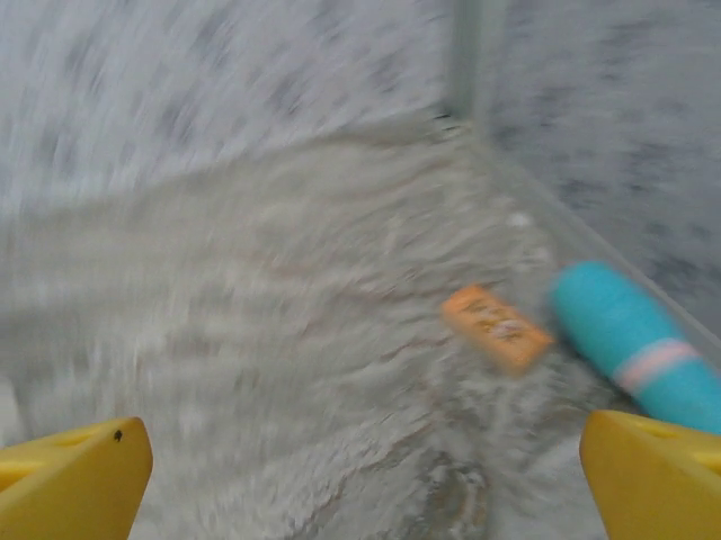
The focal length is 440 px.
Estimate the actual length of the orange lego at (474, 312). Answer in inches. 2.4
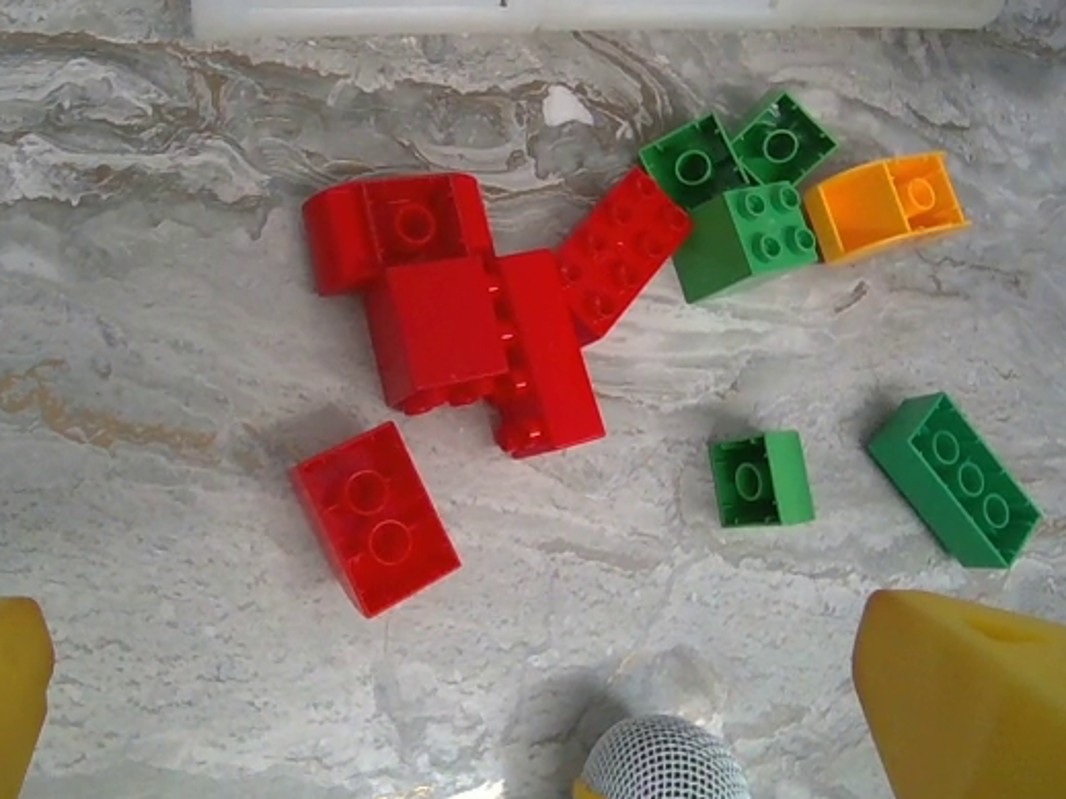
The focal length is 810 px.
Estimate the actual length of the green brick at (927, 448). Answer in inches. 2.7
